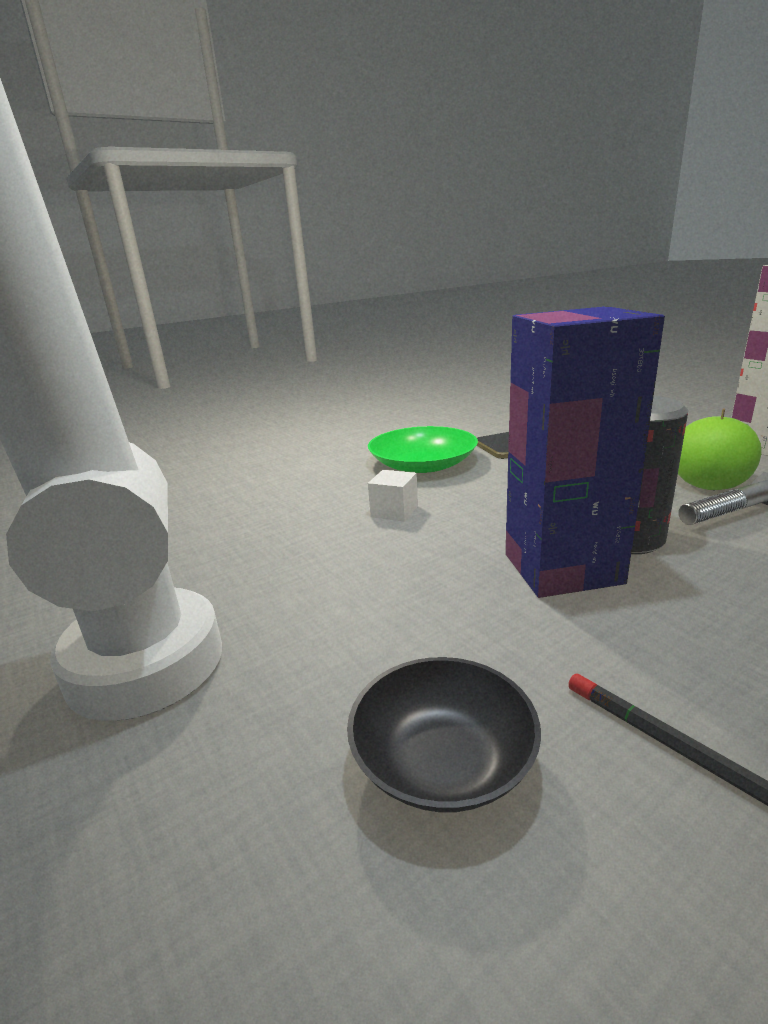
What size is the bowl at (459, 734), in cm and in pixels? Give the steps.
True size ≈ 9.6 cm
Edge pixels: (348, 734), (540, 734)
Size in pixels = 540 - 348 = 192 px
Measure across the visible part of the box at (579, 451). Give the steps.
True size ≈ 9.6 cm
Edge pixels: (508, 449), (644, 454)
Size in pixels = sqrt((644 - 508)^2 + (454 - 449)^2) = 136 px
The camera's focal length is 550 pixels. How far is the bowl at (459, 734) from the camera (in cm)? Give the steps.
Distance from the camera = focal length * true size / size in pixels = 550 * 9.6 / 192 = 27.5 cm
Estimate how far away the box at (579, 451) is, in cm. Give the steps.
Distance from the camera = focal length * true size / size in pixels = 550 * 9.6 / 136 = 38.8 cm
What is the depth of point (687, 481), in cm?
56.9
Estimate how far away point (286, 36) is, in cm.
257.0
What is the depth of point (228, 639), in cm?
40.0
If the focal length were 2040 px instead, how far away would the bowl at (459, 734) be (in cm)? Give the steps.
Distance from the camera = focal length * true size / size in pixels = 2040 * 9.6 / 192 = 102.0 cm
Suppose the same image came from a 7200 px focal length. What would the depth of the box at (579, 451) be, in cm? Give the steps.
Distance from the camera = focal length * true size / size in pixels = 7200 * 9.6 / 136 = 508.2 cm
